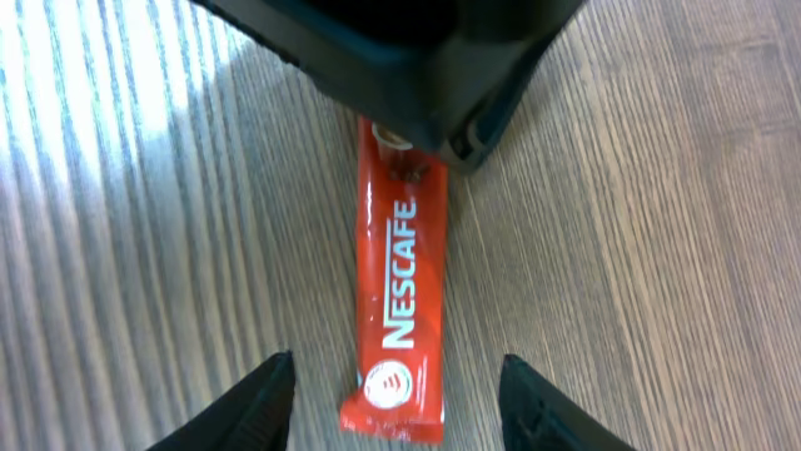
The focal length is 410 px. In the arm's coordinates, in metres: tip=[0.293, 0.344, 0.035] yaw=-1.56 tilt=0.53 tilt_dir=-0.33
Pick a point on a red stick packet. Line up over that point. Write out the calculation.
Red stick packet: at (393, 409)
Where the gripper would land: (375, 341)
Offset right in the picture ≈ 0.006 m
Offset up in the picture ≈ -0.022 m
Picture right, in the arm's axes = (cos(yaw), sin(yaw)) = (cos(-1.56), sin(-1.56)) = (0.011, -1.000)
Picture up, in the arm's axes = (-sin(yaw), cos(yaw)) = (1.000, 0.011)
Move = offset right · picture right + offset up · picture up = 0.006 · (0.011, -1.000) + (-0.022) · (1.000, 0.011) = (-0.022, -0.006) m
Goal = tip + move = (0.293, 0.344) + (-0.022, -0.006) = (0.271, 0.338) m
Length of the move = √((-0.022)² + (-0.006)²) = 0.023 m
Lined up already (within 0.02 m)? 0.023 ≥ 0.02, so no
